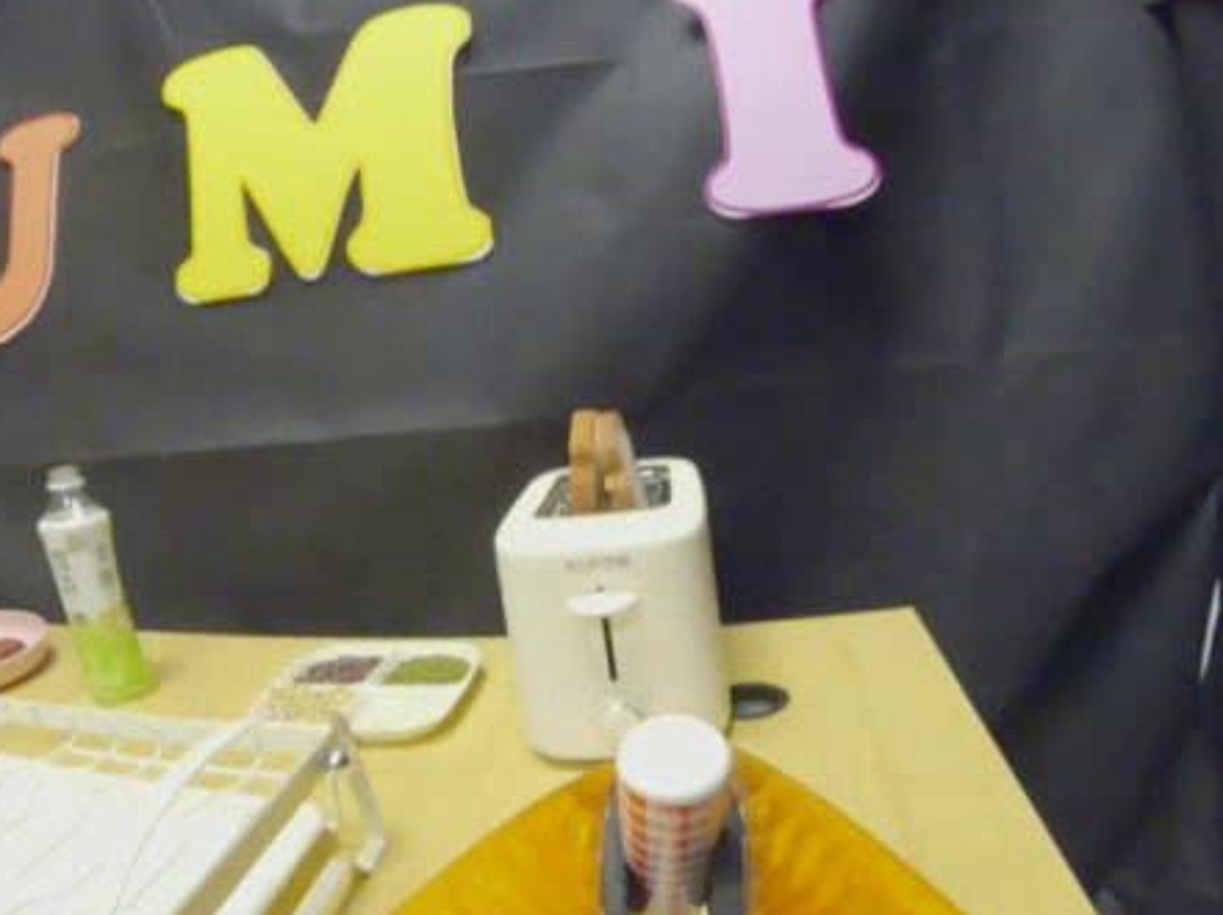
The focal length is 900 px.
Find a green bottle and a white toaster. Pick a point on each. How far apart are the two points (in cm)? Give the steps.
Green bottle: at (76, 525), depth ≈ 59.2 cm
White toaster: at (605, 572), depth ≈ 48.6 cm
Offset in the image plane ≈ 44.0 cm
Depth offset = 59.2 - 48.6 = 10.6 cm
Straight-line distance = √(offset in the image plane² + depth offset²) = √(44.0² + 10.6²) = 45.3 cm
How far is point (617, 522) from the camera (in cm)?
50.2
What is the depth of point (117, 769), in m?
0.453
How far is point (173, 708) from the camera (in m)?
0.596
